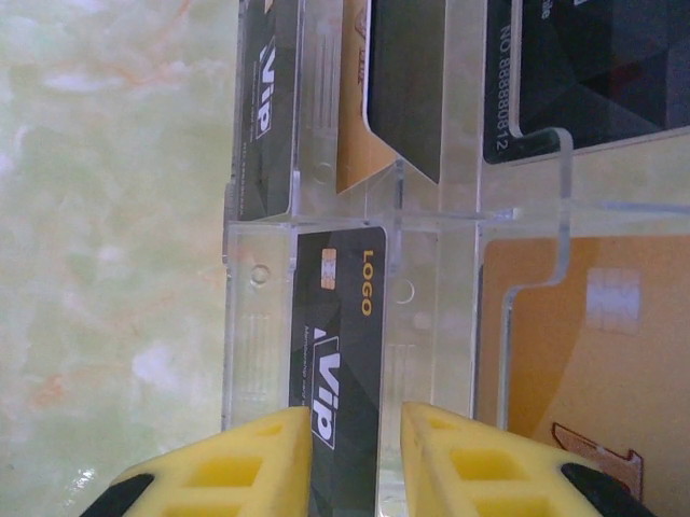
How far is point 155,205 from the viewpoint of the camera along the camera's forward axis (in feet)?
0.541

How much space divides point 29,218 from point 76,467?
10.1cm

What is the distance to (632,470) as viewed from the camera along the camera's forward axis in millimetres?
67

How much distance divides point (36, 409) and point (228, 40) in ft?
0.542

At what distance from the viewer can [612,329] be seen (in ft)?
0.233

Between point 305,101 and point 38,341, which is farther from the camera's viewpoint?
point 38,341

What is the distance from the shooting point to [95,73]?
0.165 meters

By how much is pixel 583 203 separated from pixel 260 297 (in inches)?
4.72

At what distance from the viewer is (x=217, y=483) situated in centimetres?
7.3

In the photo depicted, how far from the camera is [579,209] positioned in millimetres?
76

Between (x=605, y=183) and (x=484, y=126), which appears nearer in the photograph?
(x=605, y=183)

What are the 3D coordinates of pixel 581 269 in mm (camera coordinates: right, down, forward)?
(42, 2, 76)

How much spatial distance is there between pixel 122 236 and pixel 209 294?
4.2 cm

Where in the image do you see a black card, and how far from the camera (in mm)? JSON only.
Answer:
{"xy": [340, 323], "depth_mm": 109}

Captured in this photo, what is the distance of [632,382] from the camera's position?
0.224ft

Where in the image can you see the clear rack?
(257, 323)

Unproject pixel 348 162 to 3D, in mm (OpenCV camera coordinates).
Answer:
(0, -29, 124)

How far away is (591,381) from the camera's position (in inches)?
2.90

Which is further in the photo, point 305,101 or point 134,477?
point 305,101
